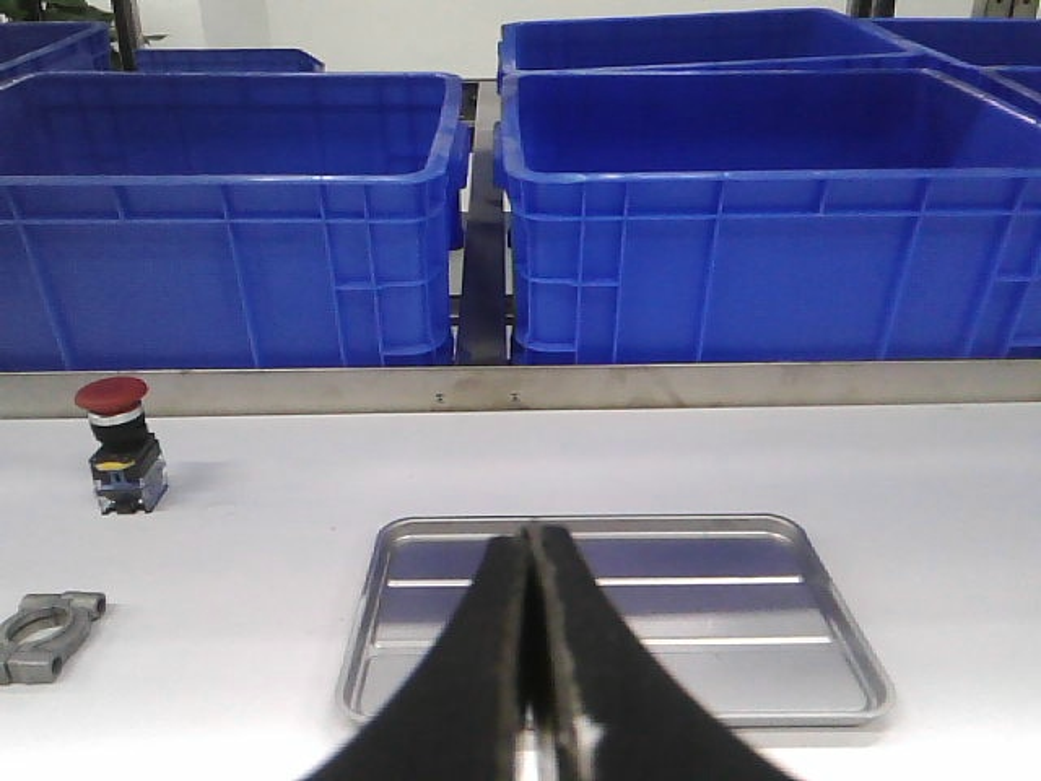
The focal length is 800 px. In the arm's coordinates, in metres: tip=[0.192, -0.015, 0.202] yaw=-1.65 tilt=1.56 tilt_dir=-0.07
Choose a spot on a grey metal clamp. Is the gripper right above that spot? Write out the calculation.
Grey metal clamp: pixel (47, 632)
Spot straight below the gripper: below the image
Error right in the image ≈ -0.232 m
Error up in the image ≈ 0.217 m
Image right, in the arm's axes = (cos(yaw), sin(yaw)) = (cos(-1.65), sin(-1.65)) = (-0.079, -0.997)
Image up, in the arm's axes = (-sin(yaw), cos(yaw)) = (0.997, -0.079)
Move = error right × image right + error up × image up = -0.232 × (-0.079, -0.997) + 0.217 × (0.997, -0.079) = (0.235, 0.214) m
Goal = tip + move = (0.192, -0.015) + (0.235, 0.214) = (0.427, 0.199) m
Distance to move = √(0.235² + 0.214²) = 0.318 m
Lined up (within 0.02 m)? 0.318 ≥ 0.02, so no
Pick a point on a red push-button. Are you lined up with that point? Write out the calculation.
Red push-button: pixel (119, 441)
Spot straight below the gripper: below the image
Error right in the image ≈ -0.239 m
Error up in the image ≈ 0.325 m
Image right, in the arm's axes = (cos(yaw), sin(yaw)) = (cos(-1.65), sin(-1.65)) = (-0.079, -0.997)
Image up, in the arm's axes = (-sin(yaw), cos(yaw)) = (0.997, -0.079)
Move = error right × image right + error up × image up = -0.239 × (-0.079, -0.997) + 0.325 × (0.997, -0.079) = (0.343, 0.213) m
Goal = tip + move = (0.192, -0.015) + (0.343, 0.213) = (0.535, 0.198) m
Distance to move = √(0.343² + 0.213²) = 0.404 m
Lined up (within 0.02 m)? 0.404 ≥ 0.02, so no
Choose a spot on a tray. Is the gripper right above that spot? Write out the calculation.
Tray: pixel (716, 612)
Spot straight below the gripper: below the image
Error right in the image ≈ 0.093 m
Error up in the image ≈ 0.232 m
Image right, in the arm's axes = (cos(yaw), sin(yaw)) = (cos(-1.65), sin(-1.65)) = (-0.079, -0.997)
Image up, in the arm's axes = (-sin(yaw), cos(yaw)) = (0.997, -0.079)
Move = error right × image right + error up × image up = 0.093 × (-0.079, -0.997) + 0.232 × (0.997, -0.079) = (0.224, -0.111) m
Goal = tip + move = (0.192, -0.015) + (0.224, -0.111) = (0.416, -0.126) m
Distance to move = √(0.224² + (-0.111)²) = 0.250 m
Lined up (within 0.02 m)? 0.250 ≥ 0.02, so no
